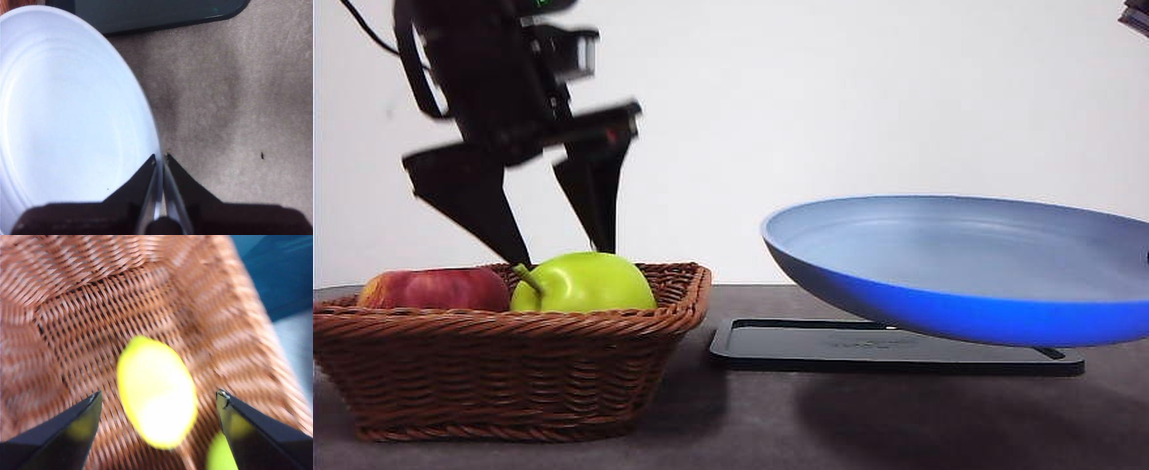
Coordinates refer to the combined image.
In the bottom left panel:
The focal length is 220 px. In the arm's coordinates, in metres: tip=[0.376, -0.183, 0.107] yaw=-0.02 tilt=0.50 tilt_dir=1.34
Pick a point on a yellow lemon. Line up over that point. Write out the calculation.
Yellow lemon: pixel (158, 392)
Where the gripper would land: (156, 400)
Error right in the picture ~ 0.001 m
Error up in the picture ~ 0.006 m
Picture right, in the arm's axes = (cos(yaw), sin(yaw)) = (cos(-0.02), sin(-0.02)) = (1.000, -0.020)
Picture up, in the arm's axes = (-sin(yaw), cos(yaw)) = (0.020, 1.000)
Move = error right * picture right + error up * picture up = 0.001 * (1.000, -0.020) + 0.006 * (0.020, 1.000) = (0.001, 0.006) m
Goal = tip + move = (0.376, -0.183) + (0.001, 0.006) = (0.377, -0.177) m
Distance to move = sqrt(0.001**2 + 0.006**2) = 0.006 m
Lined up already (within 0.02 m)? 0.006 < 0.02, so yes
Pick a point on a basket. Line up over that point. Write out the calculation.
Basket: pixel (97, 308)
Where the gripper would land: (156, 400)
Error right in the picture ~ -0.051 m
Error up in the picture ~ 0.082 m
Picture right, in the arm's axes = (cos(yaw), sin(yaw)) = (cos(-0.02), sin(-0.02)) = (1.000, -0.020)
Picture up, in the arm's axes = (-sin(yaw), cos(yaw)) = (0.020, 1.000)
Move = error right * picture right + error up * picture up = -0.051 * (1.000, -0.020) + 0.082 * (0.020, 1.000) = (-0.049, 0.083) m
Goal = tip + move = (0.376, -0.183) + (-0.049, 0.083) = (0.327, -0.100) m
Distance to move = sqrt((-0.049)**2 + 0.083**2) = 0.096 m
Lined up already (within 0.02 m)? 0.096 >= 0.02, so no
